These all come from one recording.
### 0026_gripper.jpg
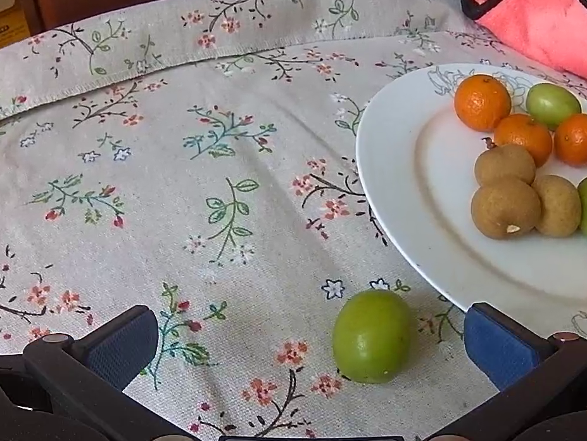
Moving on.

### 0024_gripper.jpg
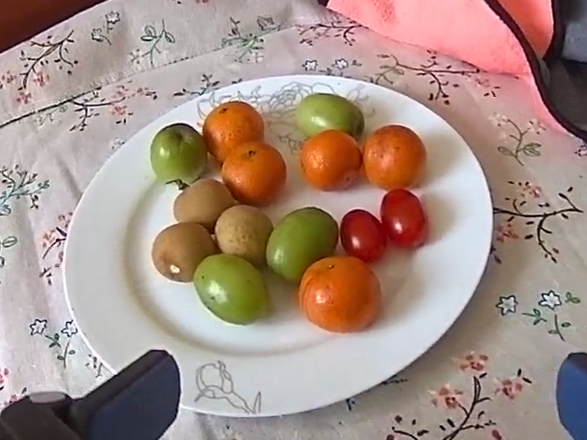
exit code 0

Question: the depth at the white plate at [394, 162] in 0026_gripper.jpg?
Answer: roughly 220 mm

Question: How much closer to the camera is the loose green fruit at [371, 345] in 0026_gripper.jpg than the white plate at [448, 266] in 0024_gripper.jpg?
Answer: 132 mm

